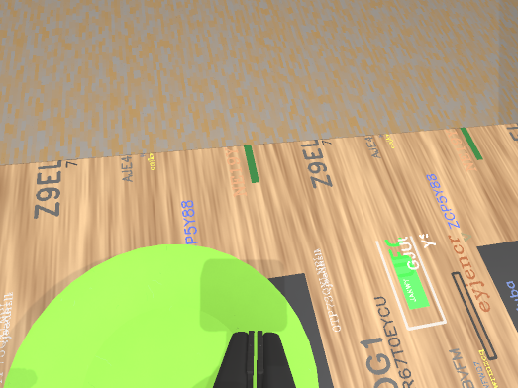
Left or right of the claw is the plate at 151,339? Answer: Left
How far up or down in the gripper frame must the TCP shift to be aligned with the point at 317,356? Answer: 3 inches down
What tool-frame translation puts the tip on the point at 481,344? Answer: 6 inches to the right, 3 inches down, 5 inches forward
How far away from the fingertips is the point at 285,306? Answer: 5 inches
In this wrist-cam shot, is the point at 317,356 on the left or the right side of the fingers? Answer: Right
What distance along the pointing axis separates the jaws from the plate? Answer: 4 inches
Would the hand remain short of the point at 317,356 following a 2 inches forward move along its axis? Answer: Yes
